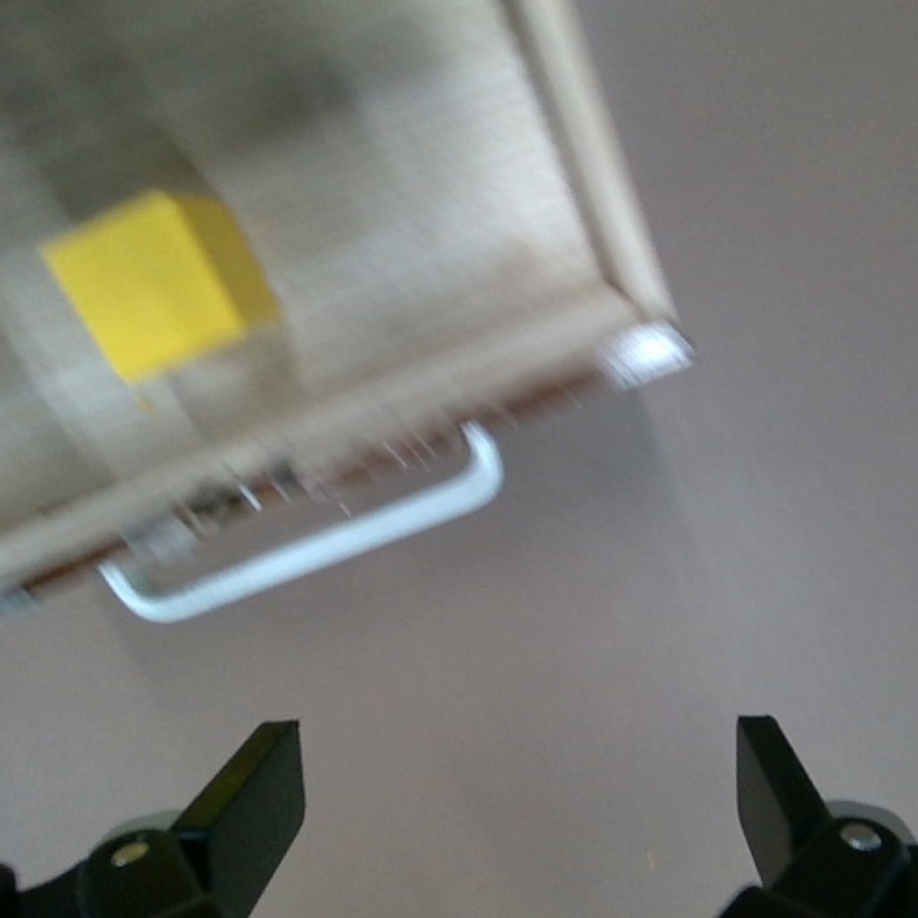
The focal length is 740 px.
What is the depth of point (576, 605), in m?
0.460
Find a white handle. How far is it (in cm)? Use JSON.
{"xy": [459, 496], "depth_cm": 44.2}
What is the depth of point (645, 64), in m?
0.392
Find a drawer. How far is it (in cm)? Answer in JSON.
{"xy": [414, 163], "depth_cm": 28.7}
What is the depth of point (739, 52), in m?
0.391
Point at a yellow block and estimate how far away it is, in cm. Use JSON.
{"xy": [163, 278], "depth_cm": 24.6}
